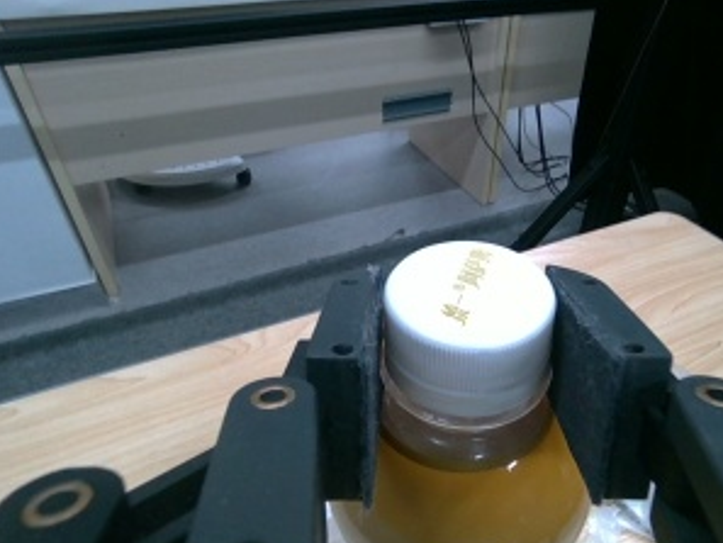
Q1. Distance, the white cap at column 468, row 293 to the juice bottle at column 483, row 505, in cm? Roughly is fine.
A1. 4cm

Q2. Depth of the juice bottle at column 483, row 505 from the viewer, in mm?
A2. 89mm

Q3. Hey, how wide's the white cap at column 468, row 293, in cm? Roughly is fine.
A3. 3cm

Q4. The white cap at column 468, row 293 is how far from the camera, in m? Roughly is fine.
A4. 0.09m

